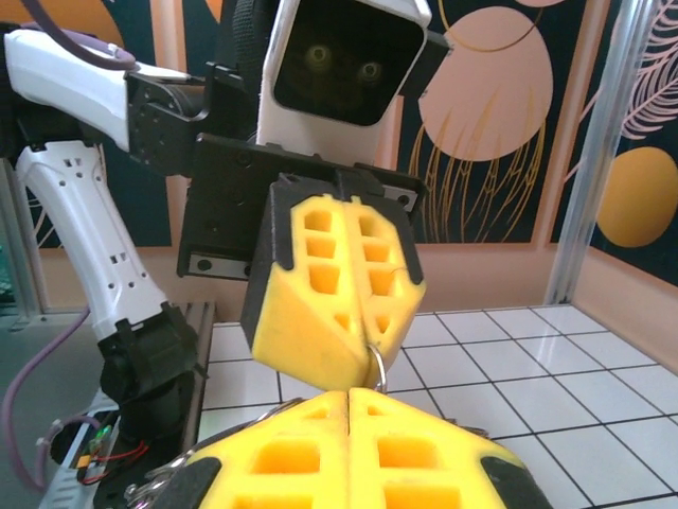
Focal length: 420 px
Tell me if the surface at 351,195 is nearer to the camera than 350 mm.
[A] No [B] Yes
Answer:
B
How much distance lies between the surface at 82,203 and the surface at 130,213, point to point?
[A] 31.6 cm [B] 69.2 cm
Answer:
A
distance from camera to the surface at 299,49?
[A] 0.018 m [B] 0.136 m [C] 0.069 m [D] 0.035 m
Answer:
B
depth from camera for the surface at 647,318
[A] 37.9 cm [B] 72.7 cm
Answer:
B
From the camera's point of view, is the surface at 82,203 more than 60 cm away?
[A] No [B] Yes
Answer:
A
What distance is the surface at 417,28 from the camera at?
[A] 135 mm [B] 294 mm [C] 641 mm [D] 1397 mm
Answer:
A
